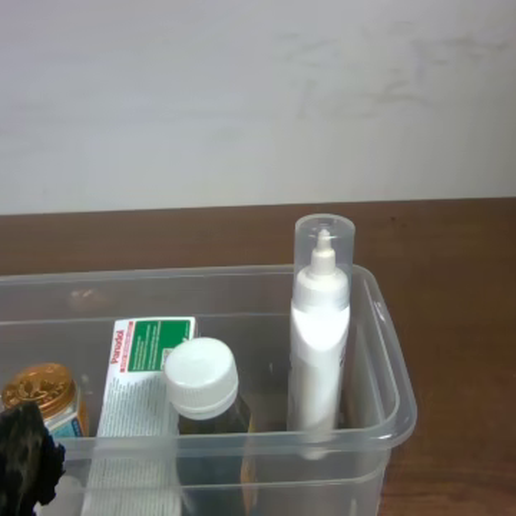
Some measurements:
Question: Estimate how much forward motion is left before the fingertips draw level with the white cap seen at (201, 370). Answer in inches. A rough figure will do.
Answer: Something like 3 inches.

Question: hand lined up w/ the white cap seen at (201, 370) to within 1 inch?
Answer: Nope

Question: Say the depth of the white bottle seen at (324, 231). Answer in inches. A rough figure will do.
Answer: Somewhere near 9 inches.

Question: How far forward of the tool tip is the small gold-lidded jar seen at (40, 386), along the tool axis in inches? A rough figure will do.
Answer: The small gold-lidded jar seen at (40, 386) is 6 inches ahead.

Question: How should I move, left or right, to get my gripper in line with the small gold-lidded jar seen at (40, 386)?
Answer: Left, no doubt.

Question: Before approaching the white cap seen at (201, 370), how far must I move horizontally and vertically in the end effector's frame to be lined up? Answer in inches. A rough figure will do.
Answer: To center the white cap seen at (201, 370) on the tool axis, the gripper moves 1 inch to the left and 2 inches down.

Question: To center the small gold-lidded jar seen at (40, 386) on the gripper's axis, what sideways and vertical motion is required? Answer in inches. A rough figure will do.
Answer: Aligning the claw with the small gold-lidded jar seen at (40, 386) in the gripper frame takes 5 inches to the left and 5 inches down.

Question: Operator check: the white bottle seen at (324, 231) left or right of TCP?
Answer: Right, that's it.

